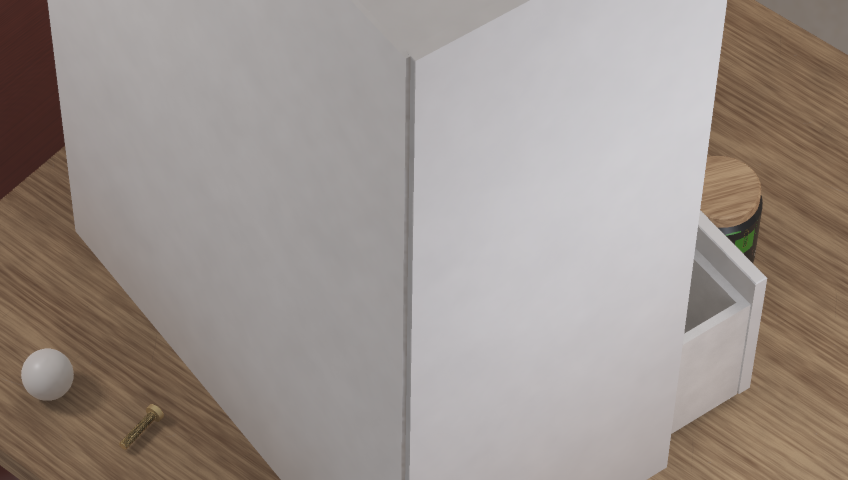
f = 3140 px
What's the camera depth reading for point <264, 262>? 2.33 meters.
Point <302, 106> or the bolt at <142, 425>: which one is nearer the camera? Point <302, 106>.
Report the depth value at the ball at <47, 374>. 2.56 meters.
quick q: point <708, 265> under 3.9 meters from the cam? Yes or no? Yes.
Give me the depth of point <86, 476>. 2.54 meters.
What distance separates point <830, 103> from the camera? 2.80 meters.
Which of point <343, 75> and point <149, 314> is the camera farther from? Point <149, 314>.
